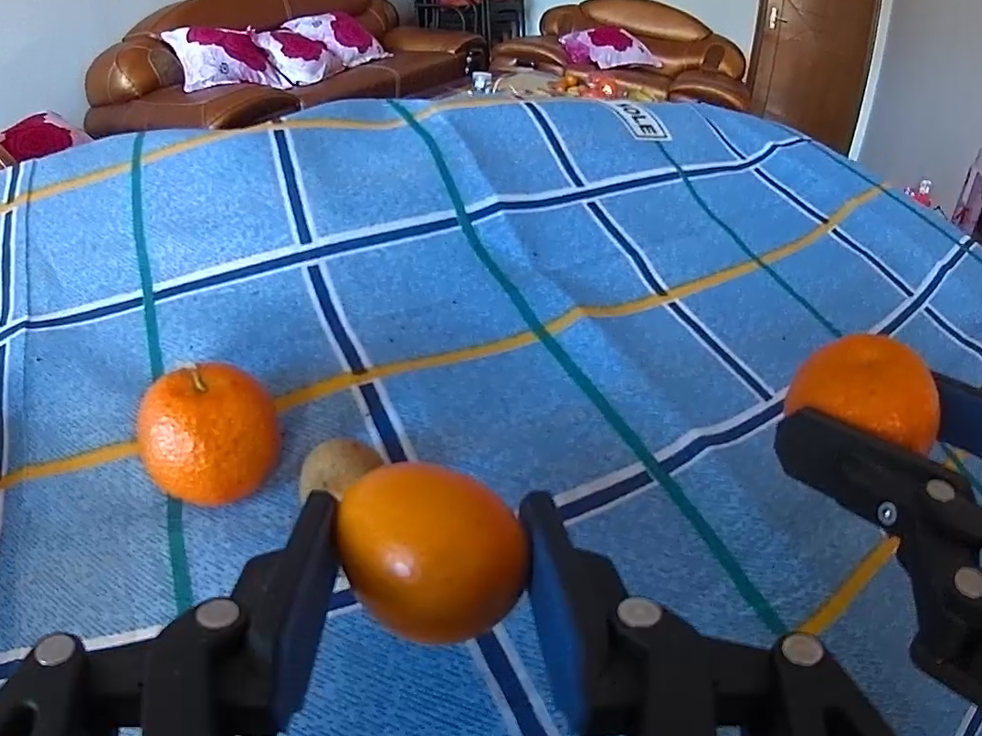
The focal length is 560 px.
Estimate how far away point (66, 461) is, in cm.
17.4
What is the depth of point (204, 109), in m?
1.72
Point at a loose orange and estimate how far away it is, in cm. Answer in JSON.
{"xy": [208, 433], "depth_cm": 15.2}
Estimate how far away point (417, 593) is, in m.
0.09
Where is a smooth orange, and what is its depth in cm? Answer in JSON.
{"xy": [437, 552], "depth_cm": 9.4}
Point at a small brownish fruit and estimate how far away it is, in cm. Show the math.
Location: (341, 465)
Endpoints: (299, 497), (364, 443)
Apparent span = sqrt((364 - 299)**2 + (497 - 443)**2) = 85 px
Real span ~ 2.5 cm
Distance from the camera = focal length * real span / apparent span = 560 * 2.5 / 85 = 16.5 cm
